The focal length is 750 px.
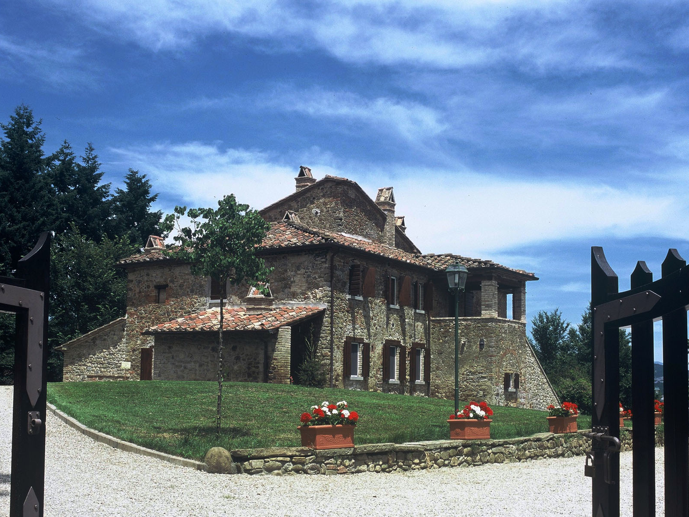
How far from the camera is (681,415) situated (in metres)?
2.84

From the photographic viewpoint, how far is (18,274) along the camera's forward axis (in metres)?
3.14

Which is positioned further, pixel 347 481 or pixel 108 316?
pixel 108 316

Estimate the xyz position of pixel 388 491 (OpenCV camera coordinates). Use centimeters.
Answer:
(61, 328, 1052)

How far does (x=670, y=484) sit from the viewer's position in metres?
2.86

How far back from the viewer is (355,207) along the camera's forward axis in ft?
113

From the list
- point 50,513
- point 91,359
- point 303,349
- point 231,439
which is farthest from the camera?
point 91,359

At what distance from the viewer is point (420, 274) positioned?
31914mm

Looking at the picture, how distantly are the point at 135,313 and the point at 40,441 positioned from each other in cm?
2969

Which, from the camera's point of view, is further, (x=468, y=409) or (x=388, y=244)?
(x=388, y=244)

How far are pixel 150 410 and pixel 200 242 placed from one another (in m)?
4.41

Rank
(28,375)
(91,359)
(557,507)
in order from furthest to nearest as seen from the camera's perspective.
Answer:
(91,359) > (557,507) > (28,375)

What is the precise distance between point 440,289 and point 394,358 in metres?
4.66

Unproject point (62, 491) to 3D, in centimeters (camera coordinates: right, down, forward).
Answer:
(-360, 298, 940)

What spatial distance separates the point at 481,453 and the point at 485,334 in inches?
673

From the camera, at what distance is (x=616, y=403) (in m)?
3.43

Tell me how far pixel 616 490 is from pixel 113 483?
8.32m

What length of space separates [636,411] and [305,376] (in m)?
22.7

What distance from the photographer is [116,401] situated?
18.4m

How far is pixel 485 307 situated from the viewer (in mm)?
31622

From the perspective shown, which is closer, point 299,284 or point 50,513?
point 50,513

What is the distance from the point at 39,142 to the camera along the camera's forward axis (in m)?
42.5

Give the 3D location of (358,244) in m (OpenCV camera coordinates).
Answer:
(0.52, -0.54, 28.80)
